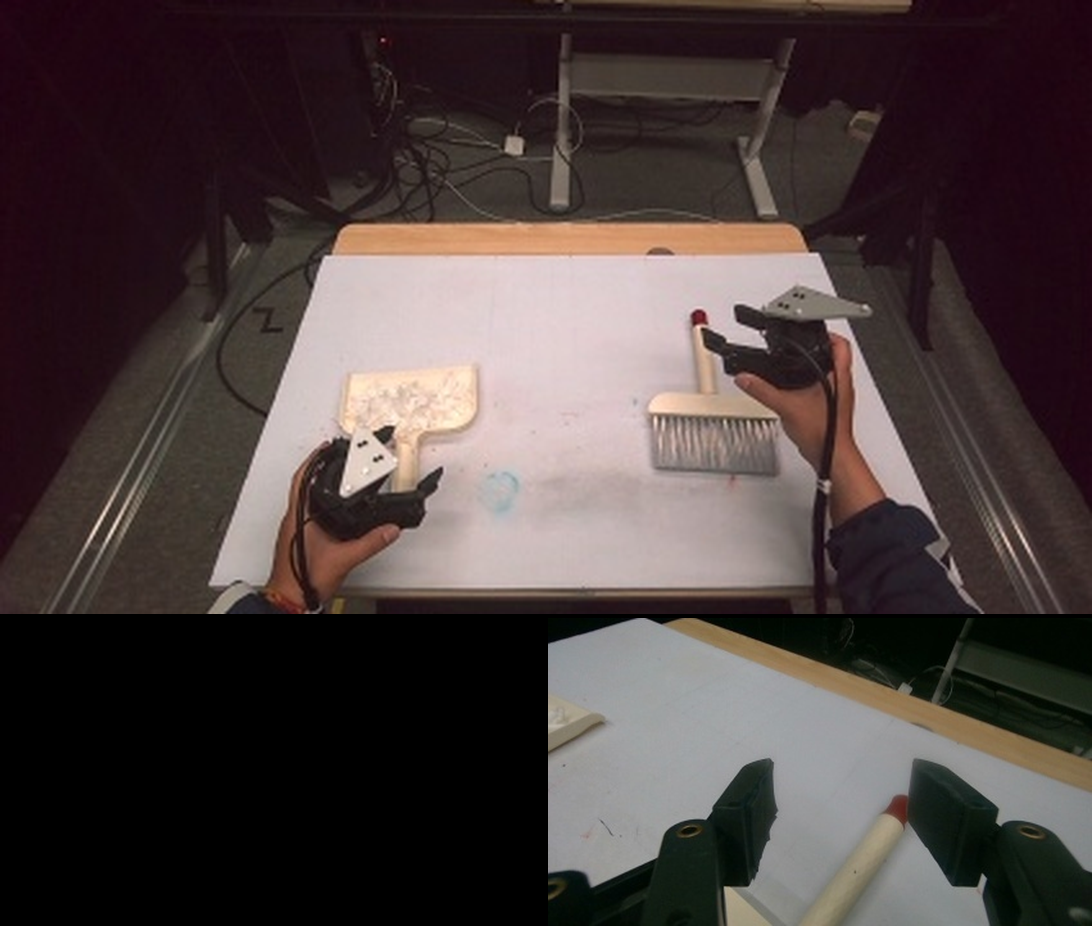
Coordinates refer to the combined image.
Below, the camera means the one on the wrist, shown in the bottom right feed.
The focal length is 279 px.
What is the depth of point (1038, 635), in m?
1.19
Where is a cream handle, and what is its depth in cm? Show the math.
Pixel: (856, 869)
Edges: (848, 857), (874, 876)
Size in pixels = √((874 − 848)² + (876 − 857)²) = 32 px
True size ≈ 2.2 cm
Depth = focal length × true size / size in pixels = 279 × 2.2 / 32 = 19.2 cm
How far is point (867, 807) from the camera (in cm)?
25.3
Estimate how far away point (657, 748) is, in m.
0.29
